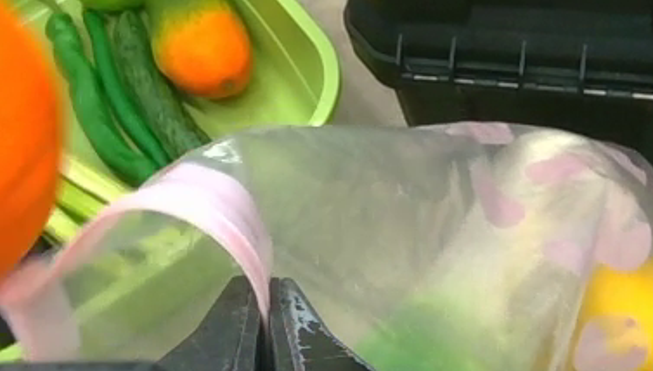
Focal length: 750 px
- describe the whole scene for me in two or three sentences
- A translucent bag with pink spots and a pink rim is held open in front of dark gripper fingers, with something yellow and something green showing through it. Behind it are a light green bin with long green vegetables and an orange and green fruit-like item, and a black case. A blurry orange object is close to the camera on the left.
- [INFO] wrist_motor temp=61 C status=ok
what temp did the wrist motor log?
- 61 C
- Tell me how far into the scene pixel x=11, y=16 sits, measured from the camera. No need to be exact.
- approx. 16 cm
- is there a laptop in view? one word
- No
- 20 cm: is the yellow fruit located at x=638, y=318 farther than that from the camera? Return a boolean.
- true
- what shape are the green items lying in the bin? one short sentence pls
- They are long and thin, like slightly bent sticks.
